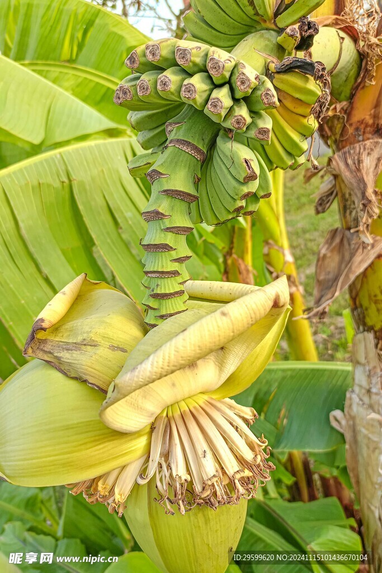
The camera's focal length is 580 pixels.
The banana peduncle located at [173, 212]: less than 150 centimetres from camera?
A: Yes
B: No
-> A: Yes
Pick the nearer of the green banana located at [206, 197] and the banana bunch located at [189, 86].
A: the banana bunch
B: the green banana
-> A: the banana bunch
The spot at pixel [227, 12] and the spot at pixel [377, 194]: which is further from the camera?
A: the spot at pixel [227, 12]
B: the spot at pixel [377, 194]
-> B: the spot at pixel [377, 194]
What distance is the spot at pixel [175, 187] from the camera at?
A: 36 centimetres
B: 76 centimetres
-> B: 76 centimetres
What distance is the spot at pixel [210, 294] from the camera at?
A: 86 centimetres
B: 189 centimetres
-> A: 86 centimetres
